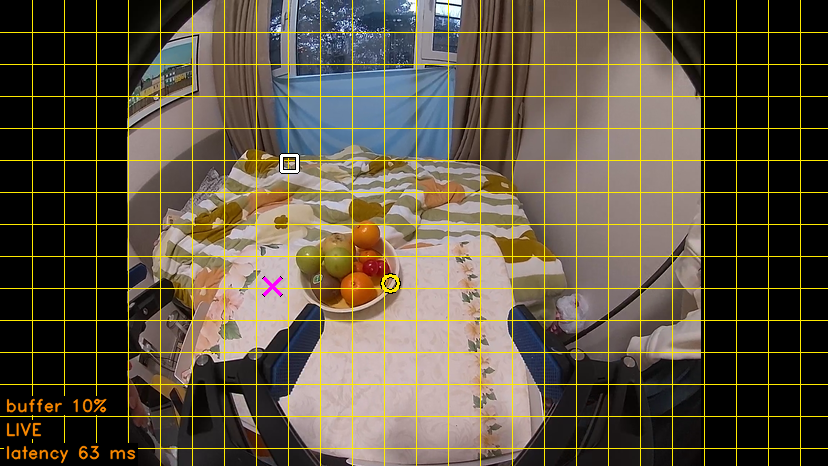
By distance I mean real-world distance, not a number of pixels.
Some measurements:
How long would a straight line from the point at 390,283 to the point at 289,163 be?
About 110.8 cm.
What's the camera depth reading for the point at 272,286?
It's 39.7 cm away.
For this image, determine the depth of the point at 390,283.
Somewhere near 38.7 cm.
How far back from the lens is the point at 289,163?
Looks like 106.8 cm.
